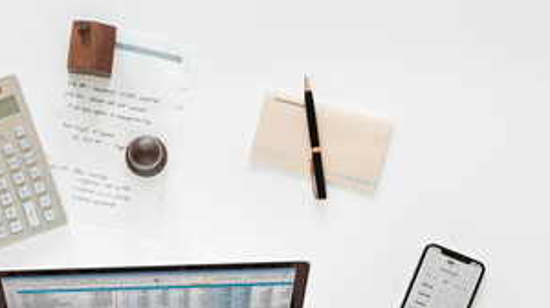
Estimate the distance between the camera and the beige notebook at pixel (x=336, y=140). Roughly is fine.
Roughly 1.3 m.
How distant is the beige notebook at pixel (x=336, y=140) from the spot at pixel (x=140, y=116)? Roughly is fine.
Roughly 0.2 m.
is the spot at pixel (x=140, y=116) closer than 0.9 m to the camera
Nope.
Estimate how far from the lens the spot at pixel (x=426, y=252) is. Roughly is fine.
Roughly 1.3 m.
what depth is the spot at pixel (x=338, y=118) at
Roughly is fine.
Roughly 1.3 m.
